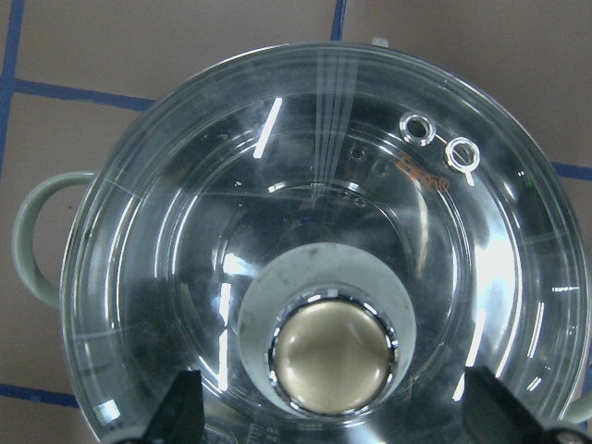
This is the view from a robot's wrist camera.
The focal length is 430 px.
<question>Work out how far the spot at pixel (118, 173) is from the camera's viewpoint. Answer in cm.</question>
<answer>19.3 cm.</answer>
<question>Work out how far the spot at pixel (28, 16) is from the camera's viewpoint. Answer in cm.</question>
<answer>32.9 cm.</answer>
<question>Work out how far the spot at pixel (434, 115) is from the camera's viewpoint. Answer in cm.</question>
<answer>19.9 cm.</answer>
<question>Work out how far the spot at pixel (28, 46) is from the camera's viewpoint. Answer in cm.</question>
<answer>33.0 cm.</answer>
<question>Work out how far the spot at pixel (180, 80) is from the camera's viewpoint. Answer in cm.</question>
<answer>32.9 cm.</answer>
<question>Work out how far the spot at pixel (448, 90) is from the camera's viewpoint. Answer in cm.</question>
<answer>19.1 cm.</answer>
